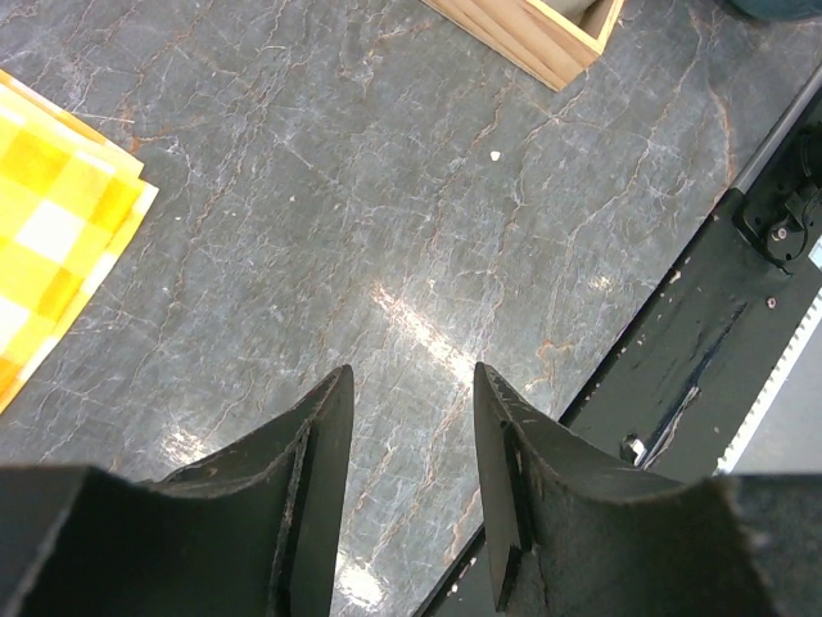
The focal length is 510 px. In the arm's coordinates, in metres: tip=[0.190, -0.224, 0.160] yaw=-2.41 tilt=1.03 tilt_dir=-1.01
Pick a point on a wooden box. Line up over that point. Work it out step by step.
Wooden box: at (552, 48)
Spot straight below the gripper: (346, 373)
Offset right in the picture ≈ 0.124 m
Offset up in the picture ≈ 0.204 m
Picture right, in the arm's axes = (cos(yaw), sin(yaw)) = (cos(-2.41), sin(-2.41)) = (-0.744, -0.668)
Picture up, in the arm's axes = (-sin(yaw), cos(yaw)) = (0.668, -0.744)
Move = offset right × picture right + offset up × picture up = 0.124 × (-0.744, -0.668) + 0.204 × (0.668, -0.744) = (0.044, -0.235) m
Target = tip + move = (0.190, -0.224) + (0.044, -0.235) = (0.234, -0.459) m
Distance to move = √(0.044² + (-0.235)²) = 0.239 m
Already lined up (within 0.02 m)? 0.239 ≥ 0.02, so no
